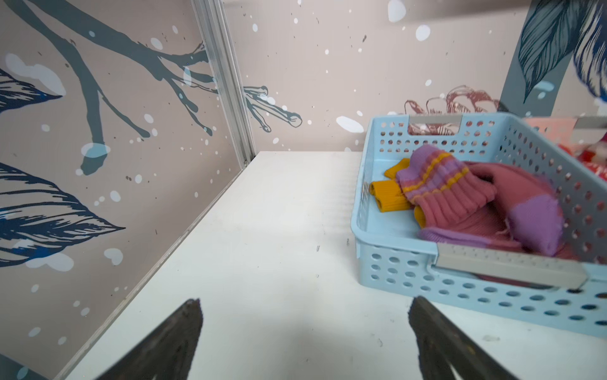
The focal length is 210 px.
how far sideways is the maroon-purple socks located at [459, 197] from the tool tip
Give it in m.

Roughly 0.17 meters to the right for the maroon-purple socks located at [459, 197].

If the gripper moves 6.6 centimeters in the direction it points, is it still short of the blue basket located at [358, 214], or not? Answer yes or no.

Yes.

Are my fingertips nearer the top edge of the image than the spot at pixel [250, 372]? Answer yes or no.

Yes.

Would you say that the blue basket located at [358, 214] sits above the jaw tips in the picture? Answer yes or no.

Yes.

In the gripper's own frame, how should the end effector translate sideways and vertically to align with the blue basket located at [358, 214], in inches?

The alignment correction needed for the blue basket located at [358, 214] in the gripper's frame is 2 inches to the right and 1 inch down.

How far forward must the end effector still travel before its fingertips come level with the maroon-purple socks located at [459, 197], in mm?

The maroon-purple socks located at [459, 197] is 133 millimeters ahead.

